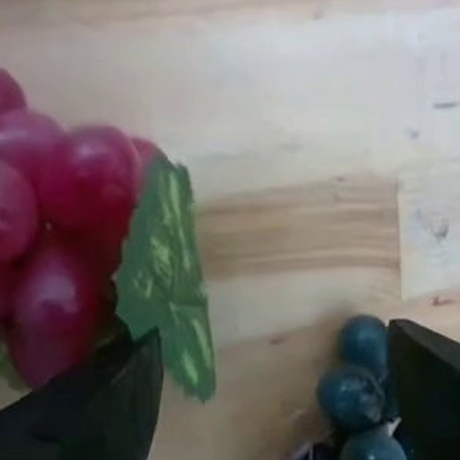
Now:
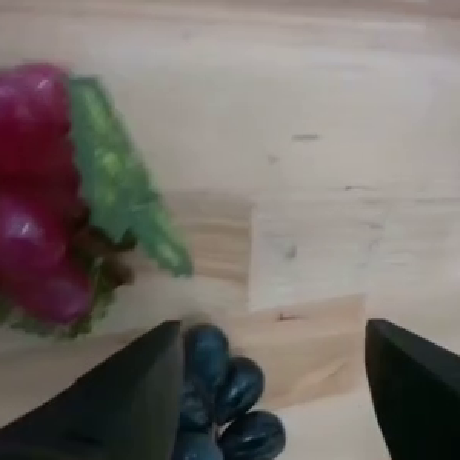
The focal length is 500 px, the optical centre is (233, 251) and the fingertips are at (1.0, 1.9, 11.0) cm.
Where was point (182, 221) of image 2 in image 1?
[325, 210]
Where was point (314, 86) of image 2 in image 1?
[451, 48]
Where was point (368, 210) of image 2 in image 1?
out of view
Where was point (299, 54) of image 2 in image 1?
[432, 16]
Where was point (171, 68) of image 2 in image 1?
[300, 50]
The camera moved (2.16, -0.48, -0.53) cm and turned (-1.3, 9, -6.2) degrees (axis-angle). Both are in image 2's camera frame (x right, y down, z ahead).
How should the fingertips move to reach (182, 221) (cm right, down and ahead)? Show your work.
In image 1: (325, 210)
Lens distortion: small
With the camera's turn undone = (325, 210) rotated by (1.3, -9, 6.2) degrees = (250, 205)
Parallax in x = 250 − 182 = 68 px
Pixels from centre = 250 − 233 = 17 px
Depth = (focal length × move right − pixels from centre × move ahead) / parallax = (500 × 2.16 − 17 × (-0.53)) / 68 = (1080 − (-9.01)) / 68 = 1089.01 / 68 = 16.0 cm
Right of the camera = (x − centre x) × depth / focal length = (182 − 233) × 16.0 / 500 = -1.6 cm
Down from the camera = (y − centre y) × depth / focal length = (221 − 251) × 16.0 / 500 = -1.0 cm
From the fingertips = (right, down, depth) − fingertips = (-1.6, -1.0, 16.0) − (1.0, 1.9, 11.0) = (-2.6, -2.9, 5.0) cm
Would the fingertips close on that exact spot? no
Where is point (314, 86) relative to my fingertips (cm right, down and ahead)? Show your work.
In image 1: (451, 48)
Lens distortion: small
With the camera's turn undone = (451, 48) rotated by (1.3, -9, 6.2) degrees = (384, 66)
Parallax in x = 384 − 314 = 70 px
Pixels from centre = 384 − 233 = 151 px
Depth = (focal length × move right − pixels from centre × move ahead) / parallax = (500 × 2.16 − 151 × (-0.53)) / 70 = (1080 − (-80.03)) / 70 = 1160.03 / 70 = 16.6 cm
Right of the camera = (x − centre x) × depth / focal length = (314 − 233) × 16.6 / 500 = 2.7 cm
Down from the camera = (y − centre y) × depth / focal length = (86 − 251) × 16.6 / 500 = -5.5 cm
From the fingertips = (right, down, depth) − fingertips = (2.7, -5.5, 16.6) − (1.0, 1.9, 11.0) = (1.7, -7.4, 5.6) cm
Would the fingertips close on that exact spot? no
